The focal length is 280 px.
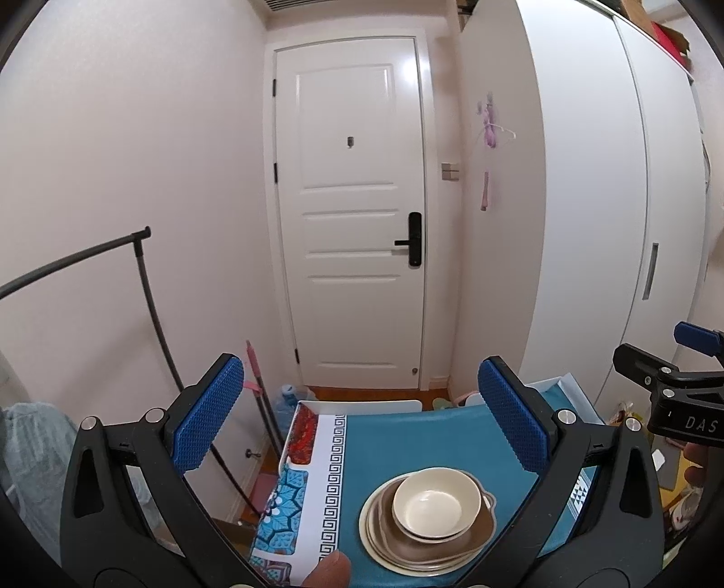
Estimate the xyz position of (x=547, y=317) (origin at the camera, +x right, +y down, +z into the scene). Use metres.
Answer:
(0.477, 0.084, 0.609)

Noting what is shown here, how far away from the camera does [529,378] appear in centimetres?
67.6

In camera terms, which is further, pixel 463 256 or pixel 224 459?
pixel 463 256

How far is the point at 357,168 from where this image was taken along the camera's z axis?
3.975ft

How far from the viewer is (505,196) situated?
732mm

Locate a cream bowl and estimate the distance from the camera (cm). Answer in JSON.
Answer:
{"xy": [435, 503], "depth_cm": 28.3}

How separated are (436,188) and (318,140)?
1.975 ft

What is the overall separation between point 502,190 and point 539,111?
0.314 meters

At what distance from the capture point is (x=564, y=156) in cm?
47.4

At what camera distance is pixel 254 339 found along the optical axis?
1.144 metres

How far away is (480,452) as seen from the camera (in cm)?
41.6

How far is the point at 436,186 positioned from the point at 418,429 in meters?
1.059

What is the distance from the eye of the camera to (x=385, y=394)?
1.573 m

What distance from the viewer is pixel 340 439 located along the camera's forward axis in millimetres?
478

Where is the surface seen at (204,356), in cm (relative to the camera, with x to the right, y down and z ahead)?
(-52.0, 23.3, 77.8)

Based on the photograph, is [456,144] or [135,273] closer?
[135,273]

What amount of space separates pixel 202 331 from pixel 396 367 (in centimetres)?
107.7

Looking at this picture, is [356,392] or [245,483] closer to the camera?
[245,483]
